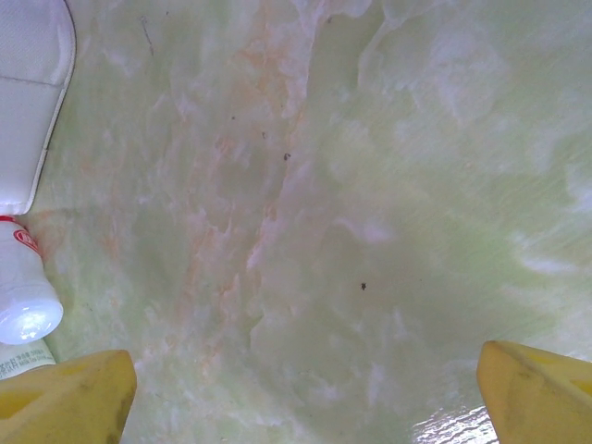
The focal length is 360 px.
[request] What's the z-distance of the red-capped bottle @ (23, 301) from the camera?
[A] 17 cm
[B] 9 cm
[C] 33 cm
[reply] [C]
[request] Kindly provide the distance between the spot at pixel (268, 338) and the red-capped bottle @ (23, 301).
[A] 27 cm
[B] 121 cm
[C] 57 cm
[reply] [A]
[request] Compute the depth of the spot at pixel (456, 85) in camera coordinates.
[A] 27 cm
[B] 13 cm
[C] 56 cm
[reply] [B]
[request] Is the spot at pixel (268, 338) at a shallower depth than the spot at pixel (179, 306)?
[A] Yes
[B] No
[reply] [A]
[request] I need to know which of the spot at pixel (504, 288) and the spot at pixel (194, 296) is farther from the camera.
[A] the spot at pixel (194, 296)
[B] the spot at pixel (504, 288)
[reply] [A]
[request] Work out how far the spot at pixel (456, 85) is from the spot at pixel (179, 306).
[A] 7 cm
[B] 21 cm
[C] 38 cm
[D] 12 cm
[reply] [B]
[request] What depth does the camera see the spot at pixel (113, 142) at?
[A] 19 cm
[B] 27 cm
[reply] [B]
